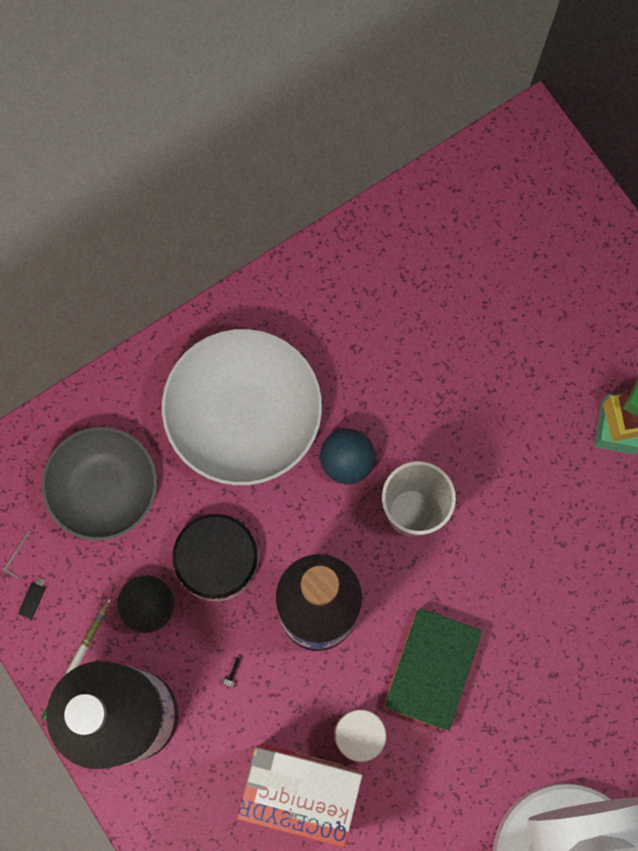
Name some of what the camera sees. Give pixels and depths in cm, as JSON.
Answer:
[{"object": "plug", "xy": [32, 598], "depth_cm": 138.7}]

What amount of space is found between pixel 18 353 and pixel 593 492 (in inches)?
43.21

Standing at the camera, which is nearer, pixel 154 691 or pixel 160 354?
pixel 154 691

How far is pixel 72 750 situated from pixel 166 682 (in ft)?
0.86

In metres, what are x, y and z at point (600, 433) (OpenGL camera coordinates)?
(0.287, -0.008, -1.408)

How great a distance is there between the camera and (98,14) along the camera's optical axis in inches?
91.11

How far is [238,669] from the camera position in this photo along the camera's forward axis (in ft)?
4.53

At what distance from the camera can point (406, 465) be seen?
132.6cm

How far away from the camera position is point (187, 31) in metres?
2.31

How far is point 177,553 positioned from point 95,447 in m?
0.14

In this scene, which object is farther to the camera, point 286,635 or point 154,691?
point 286,635

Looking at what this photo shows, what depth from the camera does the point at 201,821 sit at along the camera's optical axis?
1350mm

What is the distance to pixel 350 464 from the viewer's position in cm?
137.0

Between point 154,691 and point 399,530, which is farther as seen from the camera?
point 399,530

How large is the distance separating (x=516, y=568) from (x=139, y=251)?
1.05 m

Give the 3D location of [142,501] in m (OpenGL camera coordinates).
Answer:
(-0.179, -0.077, -1.399)

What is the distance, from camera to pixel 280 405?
4.697ft

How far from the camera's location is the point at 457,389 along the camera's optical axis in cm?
144.1
